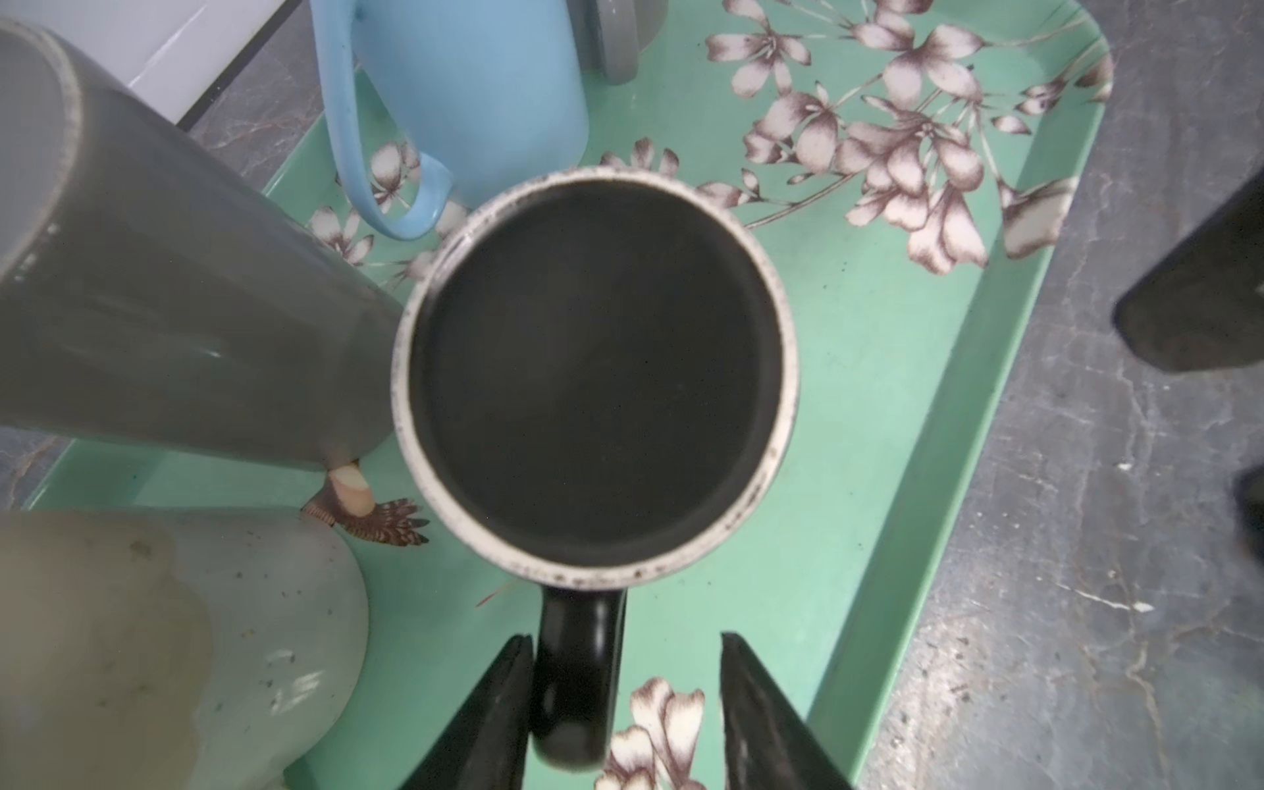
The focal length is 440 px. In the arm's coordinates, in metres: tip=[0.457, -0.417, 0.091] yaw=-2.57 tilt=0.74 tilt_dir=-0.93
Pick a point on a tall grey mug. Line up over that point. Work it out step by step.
Tall grey mug: at (191, 330)
Going straight down, the gripper lands at: (624, 657)
Gap right in the picture ~ -0.101 m
Gap up in the picture ~ 0.067 m
Picture right, in the arm's axes = (cos(yaw), sin(yaw)) = (cos(-2.57), sin(-2.57)) = (-0.841, -0.541)
Picture up, in the arm's axes = (-sin(yaw), cos(yaw)) = (0.541, -0.841)
Move = gap right * picture right + gap up * picture up = -0.101 * (-0.841, -0.541) + 0.067 * (0.541, -0.841) = (0.121, -0.002) m
New position = tip + move = (0.457, -0.417) + (0.121, -0.002) = (0.578, -0.419) m
Distance to move = sqrt(0.121**2 + (-0.002)**2) = 0.121 m
Lined up before the move (within 0.02 m)? 0.121 >= 0.02, so no
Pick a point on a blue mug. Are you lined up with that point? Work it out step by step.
Blue mug: at (471, 67)
Going straight down, the gripper lands at: (624, 657)
Gap right in the picture ~ -0.050 m
Gap up in the picture ~ 0.163 m
Picture right, in the arm's axes = (cos(yaw), sin(yaw)) = (cos(-2.57), sin(-2.57)) = (-0.841, -0.541)
Picture up, in the arm's axes = (-sin(yaw), cos(yaw)) = (0.541, -0.841)
Move = gap right * picture right + gap up * picture up = -0.050 * (-0.841, -0.541) + 0.163 * (0.541, -0.841) = (0.130, -0.110) m
New position = tip + move = (0.457, -0.417) + (0.130, -0.110) = (0.587, -0.527) m
Distance to move = sqrt(0.130**2 + (-0.110)**2) = 0.170 m
Lined up (within 0.02 m)? 0.170 >= 0.02, so no
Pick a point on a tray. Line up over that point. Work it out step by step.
Tray: at (783, 100)
Going straight down, the gripper lands at: (624, 657)
Gap right in the picture ~ 0.073 m
Gap up in the picture ~ 0.210 m
Picture right, in the arm's axes = (cos(yaw), sin(yaw)) = (cos(-2.57), sin(-2.57)) = (-0.841, -0.541)
Picture up, in the arm's axes = (-sin(yaw), cos(yaw)) = (0.541, -0.841)
Move = gap right * picture right + gap up * picture up = 0.073 * (-0.841, -0.541) + 0.210 * (0.541, -0.841) = (0.052, -0.216) m
New position = tip + move = (0.457, -0.417) + (0.052, -0.216) = (0.509, -0.633) m
Distance to move = sqrt(0.052**2 + (-0.216)**2) = 0.222 m
Lined up before the move (within 0.02 m)? 0.222 >= 0.02, so no
